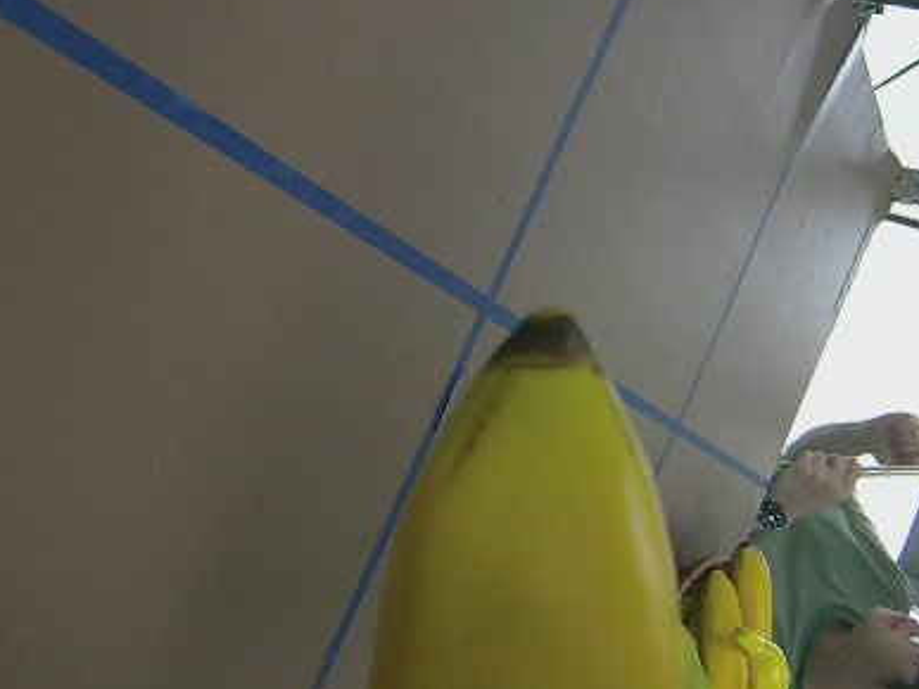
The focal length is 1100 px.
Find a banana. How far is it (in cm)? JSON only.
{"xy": [525, 668], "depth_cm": 12.6}
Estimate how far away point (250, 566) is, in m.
0.51
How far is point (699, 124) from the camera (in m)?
0.78
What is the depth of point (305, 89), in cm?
43.9
